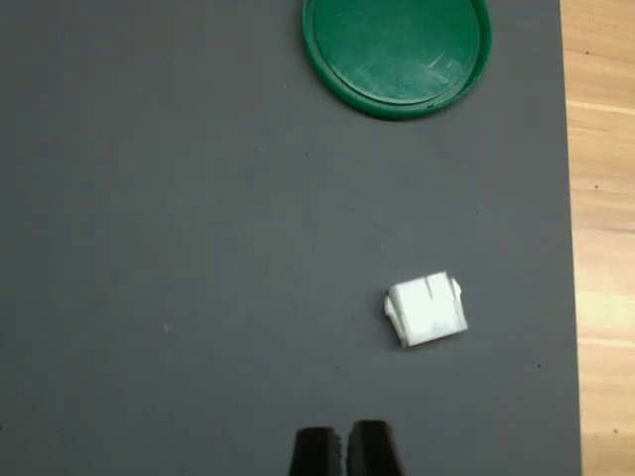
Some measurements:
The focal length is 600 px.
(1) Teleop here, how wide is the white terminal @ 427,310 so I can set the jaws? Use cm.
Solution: 3.0 centimetres
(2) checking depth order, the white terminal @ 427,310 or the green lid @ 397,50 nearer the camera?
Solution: the white terminal
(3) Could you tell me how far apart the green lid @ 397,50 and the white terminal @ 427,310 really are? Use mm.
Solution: 122 millimetres
